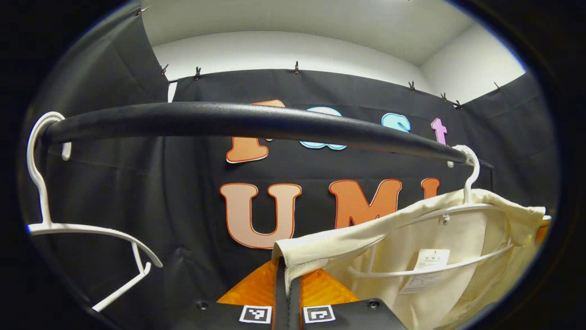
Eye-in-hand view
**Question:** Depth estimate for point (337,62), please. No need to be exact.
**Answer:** Along the camera's viewing axis, point (337,62) is 36 inches out.

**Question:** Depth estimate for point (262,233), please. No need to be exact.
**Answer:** Along the camera's viewing axis, point (262,233) is 26 inches out.

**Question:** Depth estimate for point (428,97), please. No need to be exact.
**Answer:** Along the camera's viewing axis, point (428,97) is 35 inches out.

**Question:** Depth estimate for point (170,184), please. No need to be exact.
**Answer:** Along the camera's viewing axis, point (170,184) is 26 inches out.

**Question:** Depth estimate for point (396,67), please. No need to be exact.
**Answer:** Along the camera's viewing axis, point (396,67) is 38 inches out.

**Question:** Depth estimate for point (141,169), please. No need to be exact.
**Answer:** Along the camera's viewing axis, point (141,169) is 21 inches out.

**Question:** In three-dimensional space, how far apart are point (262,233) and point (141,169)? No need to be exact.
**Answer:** The distance separating point (262,233) and point (141,169) is roughly 23 inches.

